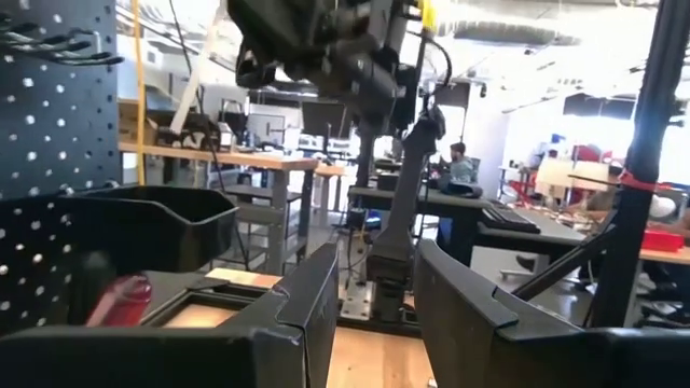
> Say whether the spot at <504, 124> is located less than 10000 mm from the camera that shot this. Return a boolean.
true
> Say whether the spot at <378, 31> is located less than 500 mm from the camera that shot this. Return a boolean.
true
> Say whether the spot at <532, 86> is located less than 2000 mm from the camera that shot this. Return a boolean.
false
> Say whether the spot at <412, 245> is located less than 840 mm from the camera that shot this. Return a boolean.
true
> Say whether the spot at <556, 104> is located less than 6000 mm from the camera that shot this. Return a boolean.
true
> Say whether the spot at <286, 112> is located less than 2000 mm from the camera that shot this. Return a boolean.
false
